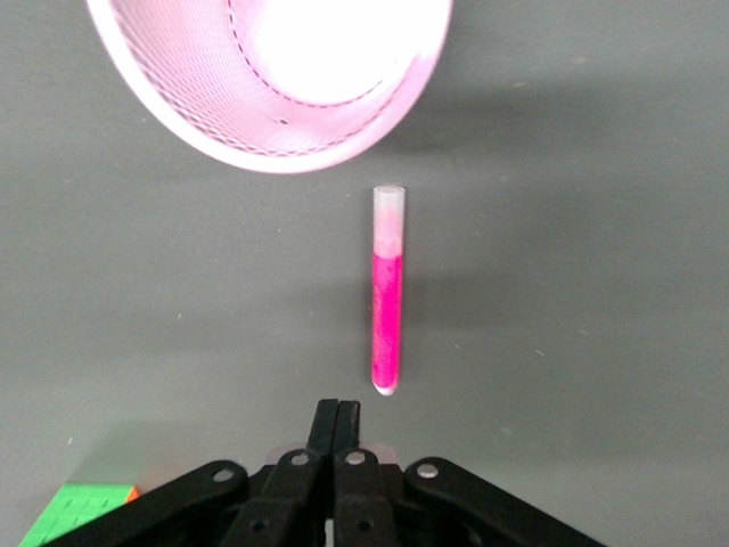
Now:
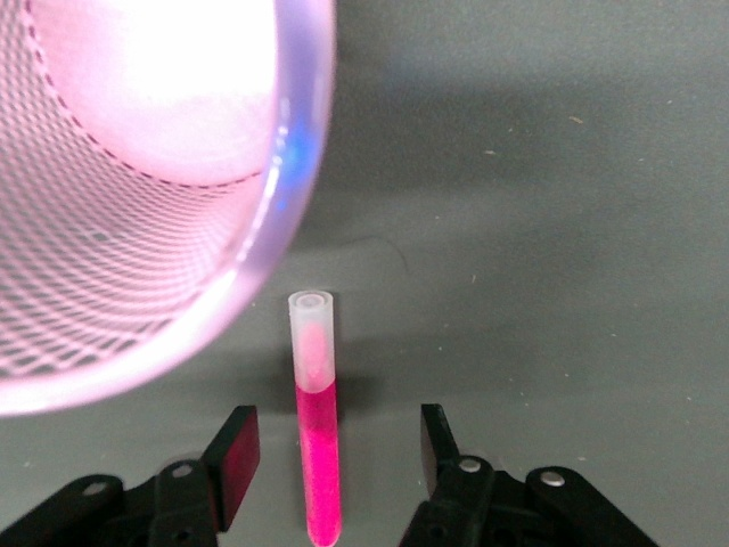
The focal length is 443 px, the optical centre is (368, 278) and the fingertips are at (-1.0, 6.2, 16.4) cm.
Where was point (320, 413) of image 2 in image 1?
[390, 275]
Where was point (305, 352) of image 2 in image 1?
[383, 226]
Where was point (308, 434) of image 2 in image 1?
[380, 292]
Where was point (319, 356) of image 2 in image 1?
[393, 230]
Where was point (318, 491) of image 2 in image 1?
[383, 340]
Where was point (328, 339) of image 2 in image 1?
[400, 218]
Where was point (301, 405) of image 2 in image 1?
[376, 268]
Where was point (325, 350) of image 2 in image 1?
[397, 226]
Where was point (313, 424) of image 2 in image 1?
[384, 283]
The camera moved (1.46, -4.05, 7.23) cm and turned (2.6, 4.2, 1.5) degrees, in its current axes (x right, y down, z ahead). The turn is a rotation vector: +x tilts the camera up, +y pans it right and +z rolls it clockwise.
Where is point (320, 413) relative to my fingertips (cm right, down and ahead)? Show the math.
Same point in image 1: (390, 275)
Lens distortion: small
Without the rotation = (390, 275) rotated by (-2.6, -4.2, -1.5) degrees = (358, 295)
Shift in y = 295 − 413 = -118 px
Pixels from centre = 295 − 278 = 17 px
Depth = (focal length × move down − pixels from centre × move ahead) ÷ shift = (443 × (-4.05) − 17 × 7.23) ÷ (-118) = (-1794.15 − 122.91) ÷ (-118) = -1917.06 ÷ (-118) = 16.2 cm
Right of the camera = (x − centre x) × depth ÷ focal length = (320 − 368) × 16.2 ÷ 443 = -1.8 cm
Down from the camera = (y − centre y) × depth ÷ focal length = (413 − 278) × 16.2 ÷ 443 = 4.9 cm
Offset = (right, down, depth) − fingertips = (-1.8, 4.9, 16.2) − (-1.0, 6.2, 16.4) = (-0.8, -1.3, -0.2) cm
Would closing now pinch that exact spot? maybe
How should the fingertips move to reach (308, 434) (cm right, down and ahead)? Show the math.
Same point in image 1: (380, 292)
Lens distortion: small
Without the rotation = (380, 292) rotated by (-2.6, -4.2, -1.5) degrees = (348, 312)
Shift in y = 312 − 434 = -122 px
Pixels from centre = 312 − 278 = 34 px
Depth = (focal length × move down − pixels from centre × move ahead) ÷ shift = (443 × (-4.05) − 34 × 7.23) ÷ (-122) = (-1794.15 − 245.82) ÷ (-122) = -2039.97 ÷ (-122) = 16.7 cm
Right of the camera = (x − centre x) × depth ÷ focal length = (308 − 368) × 16.7 ÷ 443 = -2.3 cm
Down from the camera = (y − centre y) × depth ÷ focal length = (434 − 278) × 16.7 ÷ 443 = 5.9 cm
Offset = (right, down, depth) − fingertips = (-2.3, 5.9, 16.7) − (-1.0, 6.2, 16.4) = (-1.3, -0.3, 0.3) cm
Would closing now pinch that exact spot? yes
